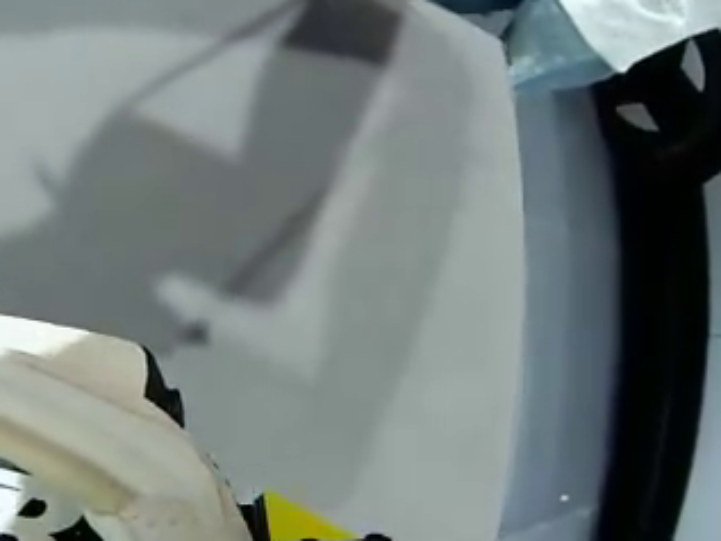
Operator: Between pixel (371,123) and pixel (619,119), what's closest to the camera?
Robot: Pixel (371,123).
Operator: how far away is pixel (490,244) from the camera in this shot
A rough figure will do.
Robot: About 523 millimetres.
Operator: Depth-wise, which is further back, pixel (478,292) or pixel (205,82)?
Robot: Pixel (478,292).
Operator: In this picture, how far from the camera is pixel (48,294)? A rough figure will do.
Robot: About 299 millimetres.
Operator: Estimate the true distance between pixel (48,294) and pixel (478,292). A rough figure will do.
Robot: About 411 millimetres.
Operator: What's the camera's distance to pixel (296,194)? A rough figure will do.
Robot: About 410 millimetres.
Operator: Between pixel (296,194) and pixel (490,244), how far is it? A rough figure will do.
Robot: About 231 millimetres.
